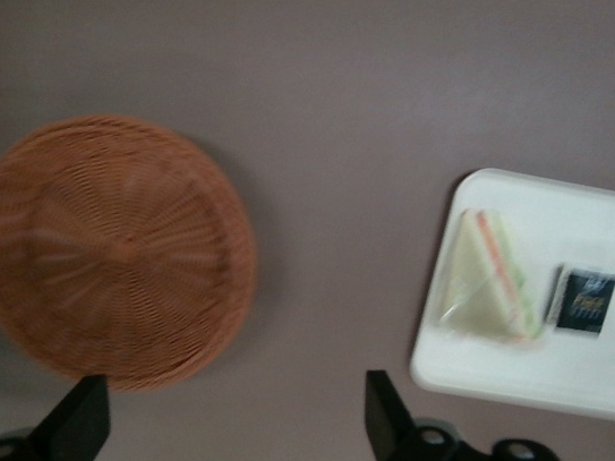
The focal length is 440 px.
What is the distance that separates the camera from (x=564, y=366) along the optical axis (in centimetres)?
53.8

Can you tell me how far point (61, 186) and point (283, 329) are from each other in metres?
0.29

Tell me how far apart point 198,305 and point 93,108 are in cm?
24.1

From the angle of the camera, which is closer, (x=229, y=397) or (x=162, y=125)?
(x=162, y=125)

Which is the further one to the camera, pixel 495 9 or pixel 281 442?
pixel 281 442

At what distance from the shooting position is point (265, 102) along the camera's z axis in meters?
0.46

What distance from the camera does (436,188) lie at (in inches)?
19.24

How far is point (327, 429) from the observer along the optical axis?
1.801ft

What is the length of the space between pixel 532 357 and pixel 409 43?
1.290 ft

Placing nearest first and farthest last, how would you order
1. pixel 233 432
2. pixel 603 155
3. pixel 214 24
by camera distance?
pixel 214 24
pixel 603 155
pixel 233 432

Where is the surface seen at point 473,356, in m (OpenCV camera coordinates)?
(0.200, 0.151, 0.532)

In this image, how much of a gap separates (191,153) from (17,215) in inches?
8.23

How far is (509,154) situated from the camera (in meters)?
0.48

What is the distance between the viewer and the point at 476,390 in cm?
54.1

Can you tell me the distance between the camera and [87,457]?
0.411 ft

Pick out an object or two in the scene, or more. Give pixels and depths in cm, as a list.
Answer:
- tray (521, 376): 54.0 cm
- basket (114, 250): 48.2 cm
- sandwich (487, 280): 51.1 cm

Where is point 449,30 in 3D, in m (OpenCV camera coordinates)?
(0.146, -0.207, 0.454)

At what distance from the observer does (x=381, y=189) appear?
48.7 cm
